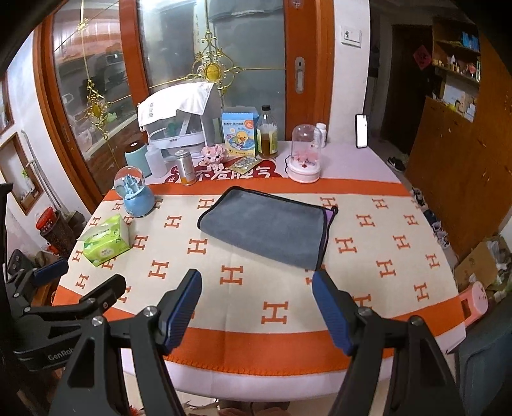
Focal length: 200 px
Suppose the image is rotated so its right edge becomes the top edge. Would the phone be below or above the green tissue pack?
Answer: above
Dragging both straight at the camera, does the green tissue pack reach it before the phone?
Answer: yes
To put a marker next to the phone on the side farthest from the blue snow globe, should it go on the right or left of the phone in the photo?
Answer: right
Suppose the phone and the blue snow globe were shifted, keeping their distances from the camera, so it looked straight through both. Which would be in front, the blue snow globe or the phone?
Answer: the blue snow globe
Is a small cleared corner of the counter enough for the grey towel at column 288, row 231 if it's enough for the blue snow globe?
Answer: no
